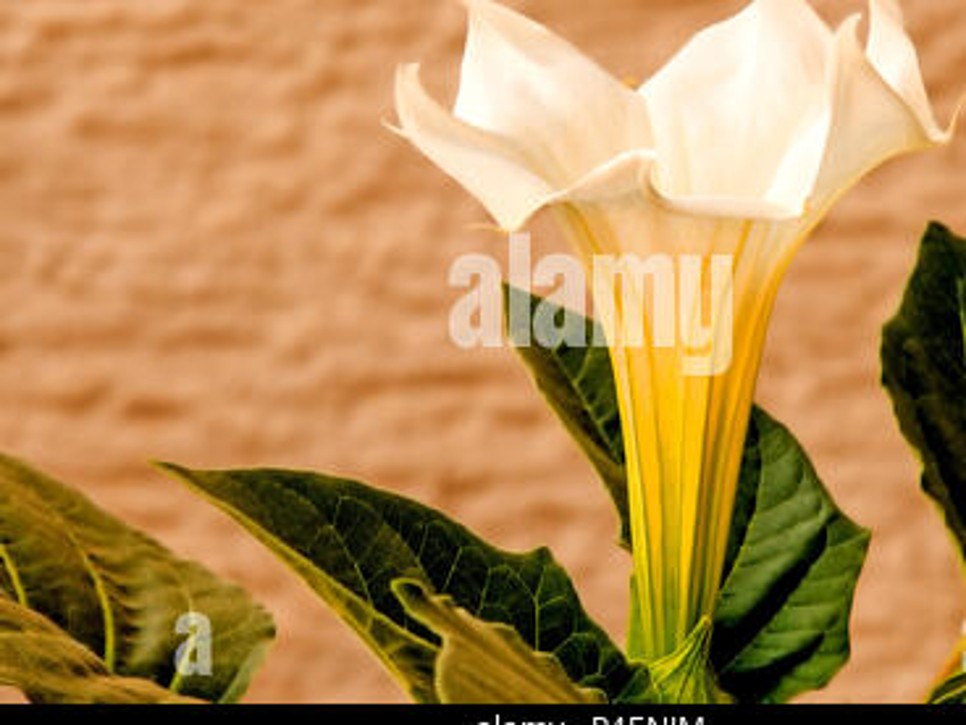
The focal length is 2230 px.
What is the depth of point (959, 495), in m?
0.529
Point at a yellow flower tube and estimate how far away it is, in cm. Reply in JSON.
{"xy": [678, 224], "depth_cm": 44.8}
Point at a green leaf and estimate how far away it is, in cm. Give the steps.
Location: (410, 550)
Opposite edges: (164, 466), (626, 665)
Size in pixels = sqrt((626 - 164)^2 + (665 - 466)^2) = 503 px
True size ≈ 11.1 cm
Distance from the camera = focal length * true size / size in pixels = 2230 * 11.1 / 503 = 49.2 cm
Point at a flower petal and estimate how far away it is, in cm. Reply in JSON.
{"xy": [741, 95], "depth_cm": 49.4}
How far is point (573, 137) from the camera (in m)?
0.484
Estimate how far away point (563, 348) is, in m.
0.576
